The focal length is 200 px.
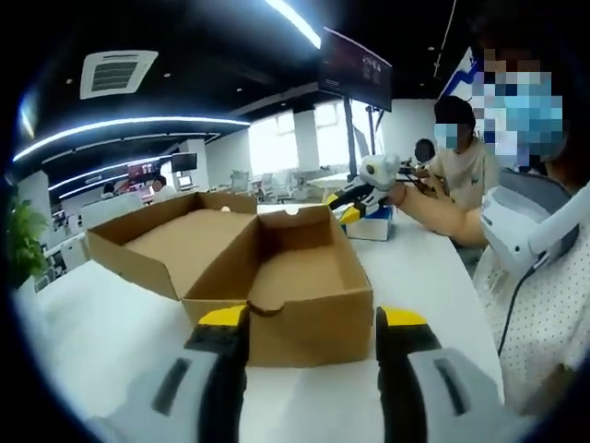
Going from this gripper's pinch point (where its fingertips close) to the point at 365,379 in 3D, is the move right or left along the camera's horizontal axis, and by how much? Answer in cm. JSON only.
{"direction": "right", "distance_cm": 5.4}

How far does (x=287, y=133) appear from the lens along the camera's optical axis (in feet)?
15.156

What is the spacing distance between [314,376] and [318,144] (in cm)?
467.5

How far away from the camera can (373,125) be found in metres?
1.515

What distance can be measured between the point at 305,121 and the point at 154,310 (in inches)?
193.08

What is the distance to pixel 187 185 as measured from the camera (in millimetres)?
2989

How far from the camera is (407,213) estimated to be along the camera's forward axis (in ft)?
1.493

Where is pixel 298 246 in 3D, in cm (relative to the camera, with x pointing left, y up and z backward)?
(2.2, -4.6, -40.4)

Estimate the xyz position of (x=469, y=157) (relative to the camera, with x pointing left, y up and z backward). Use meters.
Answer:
(-0.722, 0.302, -0.614)

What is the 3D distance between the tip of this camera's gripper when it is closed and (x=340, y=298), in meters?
0.024

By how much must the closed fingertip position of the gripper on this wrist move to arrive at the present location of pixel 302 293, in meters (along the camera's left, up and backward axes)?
(0.006, -0.049, -0.143)

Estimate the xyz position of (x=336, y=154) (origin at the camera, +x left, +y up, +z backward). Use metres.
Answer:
(-0.617, 1.598, -4.236)

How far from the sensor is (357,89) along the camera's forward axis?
757 mm

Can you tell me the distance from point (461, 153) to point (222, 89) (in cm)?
372.8

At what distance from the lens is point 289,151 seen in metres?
4.716

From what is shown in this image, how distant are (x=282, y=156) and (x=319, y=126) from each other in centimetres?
123.3

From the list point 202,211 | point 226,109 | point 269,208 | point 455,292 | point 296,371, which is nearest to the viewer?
point 296,371

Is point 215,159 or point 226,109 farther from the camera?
point 215,159

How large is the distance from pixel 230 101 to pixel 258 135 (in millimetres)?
1629

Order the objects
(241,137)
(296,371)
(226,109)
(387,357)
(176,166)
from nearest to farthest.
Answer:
(387,357) < (296,371) < (176,166) < (226,109) < (241,137)

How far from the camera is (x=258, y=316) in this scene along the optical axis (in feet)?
0.418

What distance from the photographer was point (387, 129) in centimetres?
352.7

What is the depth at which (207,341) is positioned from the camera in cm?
7.0

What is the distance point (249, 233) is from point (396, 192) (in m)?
0.339

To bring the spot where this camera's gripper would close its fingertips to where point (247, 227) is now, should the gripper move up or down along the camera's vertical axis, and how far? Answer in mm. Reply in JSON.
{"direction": "up", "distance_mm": 45}

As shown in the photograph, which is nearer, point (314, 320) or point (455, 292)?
point (314, 320)

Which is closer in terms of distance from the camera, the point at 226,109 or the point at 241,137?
the point at 226,109
